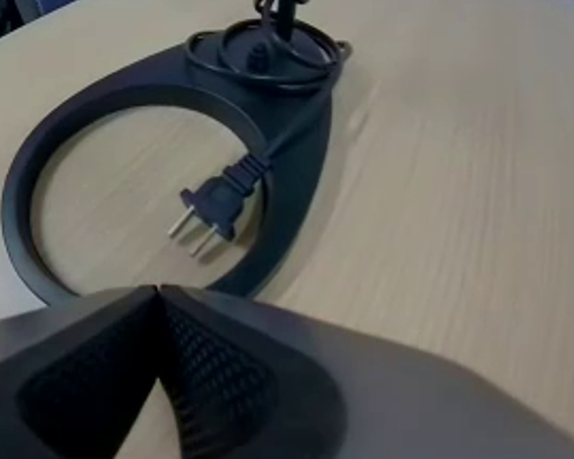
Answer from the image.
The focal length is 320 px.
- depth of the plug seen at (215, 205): 5.4 inches.
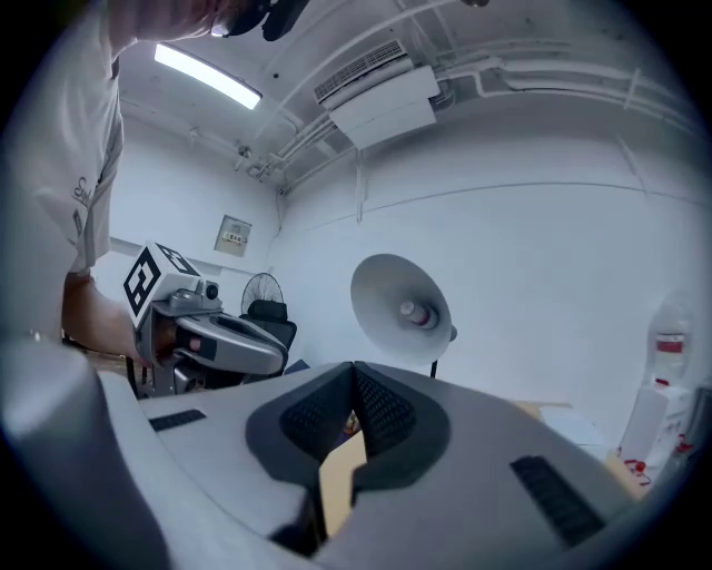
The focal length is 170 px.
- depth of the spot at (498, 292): 33.2 inches.
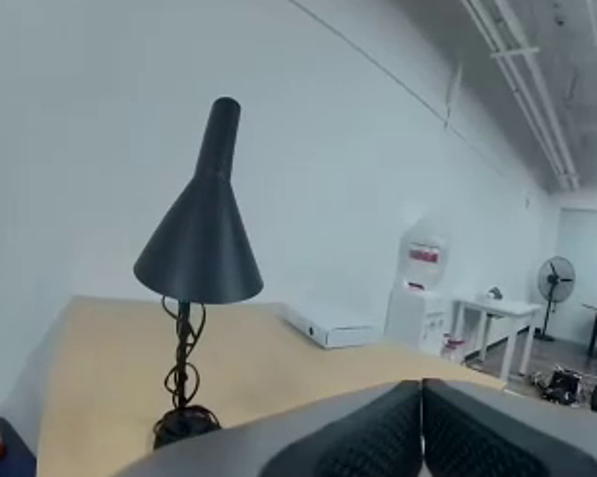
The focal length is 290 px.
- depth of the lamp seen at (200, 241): 13.0 inches.
